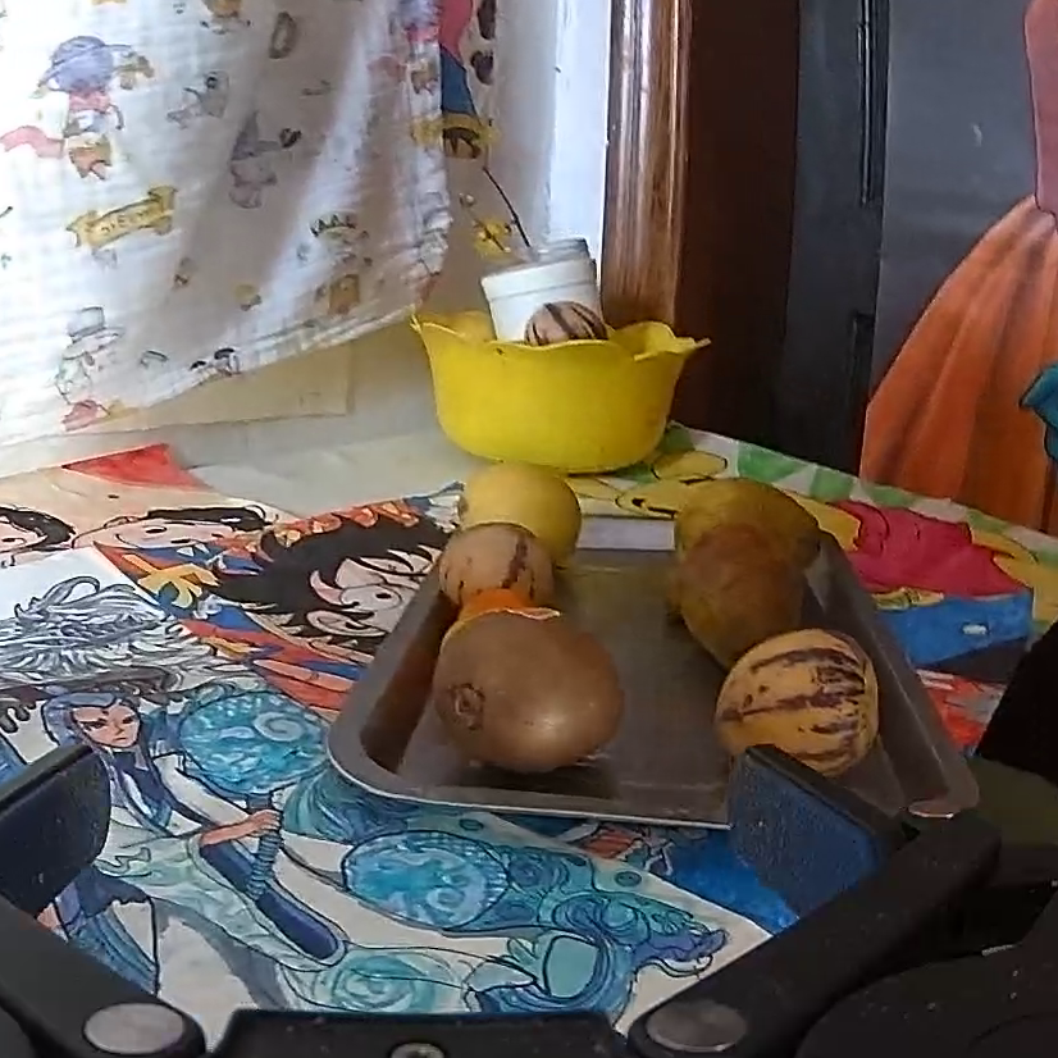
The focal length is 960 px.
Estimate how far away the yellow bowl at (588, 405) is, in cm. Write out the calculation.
Physical size ~ 16.6 cm
Opposite edges: (434, 386), (672, 402)
Apparent size = sqrt((672 - 434)**2 + (402 - 386)**2) = 239 px
Distance = focal length * physical size / apparent size = 960 * 16.6 / 239 = 66.7 cm
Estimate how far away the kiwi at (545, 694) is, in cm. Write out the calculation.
Physical size ~ 5.8 cm
Opposite edges: (432, 694), (623, 694)
Apparent size = 623 - 432 = 191 px
Distance = focal length * physical size / apparent size = 960 * 5.8 / 191 = 29.2 cm
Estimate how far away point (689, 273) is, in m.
0.770
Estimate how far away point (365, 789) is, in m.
0.284
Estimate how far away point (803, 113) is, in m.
0.844
